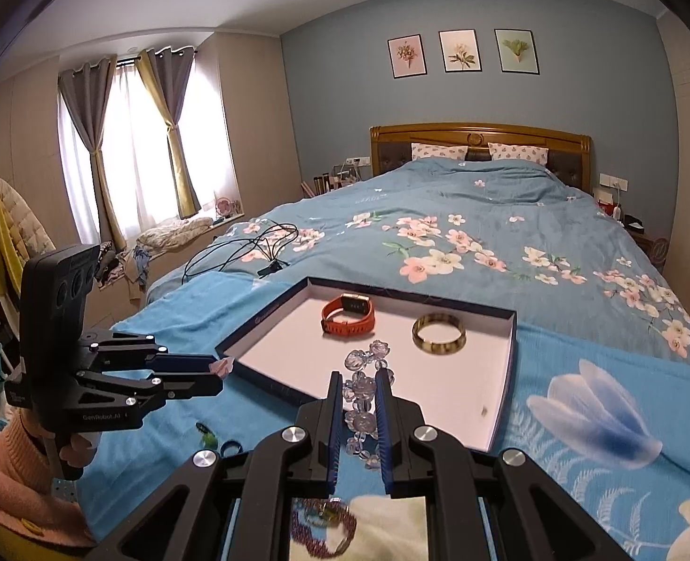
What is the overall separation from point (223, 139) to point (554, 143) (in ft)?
8.758

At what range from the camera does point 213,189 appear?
256.4 cm

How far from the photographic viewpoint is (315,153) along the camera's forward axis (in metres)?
2.790

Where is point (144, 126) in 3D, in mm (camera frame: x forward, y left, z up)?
(1819, 1764, 1403)

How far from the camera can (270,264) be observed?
2.653ft

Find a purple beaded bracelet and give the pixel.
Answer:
(325, 524)

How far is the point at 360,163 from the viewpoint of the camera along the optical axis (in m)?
2.550

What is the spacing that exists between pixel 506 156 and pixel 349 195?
1.141m

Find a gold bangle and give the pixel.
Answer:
(439, 334)

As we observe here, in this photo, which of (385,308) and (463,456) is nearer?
(463,456)

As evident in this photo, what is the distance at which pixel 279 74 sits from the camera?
243.7 centimetres

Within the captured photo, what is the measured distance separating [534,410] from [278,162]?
9.807 feet

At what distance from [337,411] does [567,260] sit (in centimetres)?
84.6

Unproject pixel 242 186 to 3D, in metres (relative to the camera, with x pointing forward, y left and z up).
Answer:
(2.462, 0.941, 0.885)

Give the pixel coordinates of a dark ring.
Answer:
(231, 449)

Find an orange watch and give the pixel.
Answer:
(348, 315)

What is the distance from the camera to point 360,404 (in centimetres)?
11.7

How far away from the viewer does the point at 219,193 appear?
8.539 ft

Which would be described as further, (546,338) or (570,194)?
(570,194)

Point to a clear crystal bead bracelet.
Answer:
(362, 393)

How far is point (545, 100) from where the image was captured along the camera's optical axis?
4.628 feet

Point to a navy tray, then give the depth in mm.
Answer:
[304, 360], 313 mm

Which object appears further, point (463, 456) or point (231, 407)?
point (231, 407)
